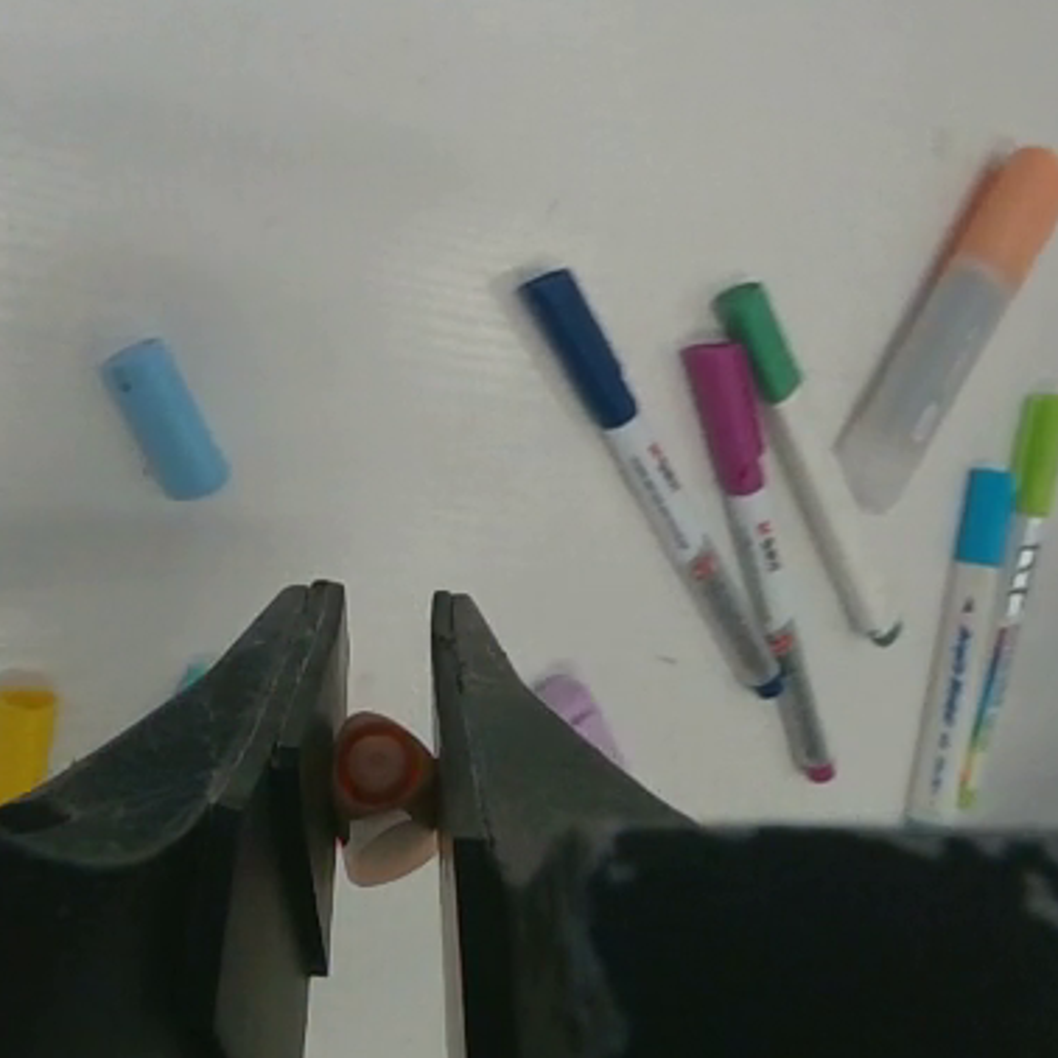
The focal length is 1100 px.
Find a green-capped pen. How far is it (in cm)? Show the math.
Position in the image: (1042, 438)
Opposite edges: (960, 807), (1053, 392)
Span in the image = √((1053 − 960)² + (807 − 392)²) = 425 px
Real span ≈ 13.9 cm
Depth = focal length × real span ÷ span in the image = 1100 × 13.9 ÷ 425 = 36.0 cm
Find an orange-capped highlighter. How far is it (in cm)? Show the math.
Position in the image: (1017, 211)
Opposite edges: (856, 496), (1050, 152)
Span in the image = √((1050 − 856)² + (496 − 152)²) = 395 px
Real span ≈ 11.6 cm
Depth = focal length × real span ÷ span in the image = 1100 × 11.6 ÷ 395 = 32.3 cm
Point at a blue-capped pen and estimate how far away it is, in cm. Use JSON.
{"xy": [552, 295], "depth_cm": 24.3}
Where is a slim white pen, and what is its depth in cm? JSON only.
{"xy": [955, 675], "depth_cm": 34.8}
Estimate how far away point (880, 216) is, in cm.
30.6
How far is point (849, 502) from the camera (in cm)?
30.4
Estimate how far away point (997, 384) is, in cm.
34.6
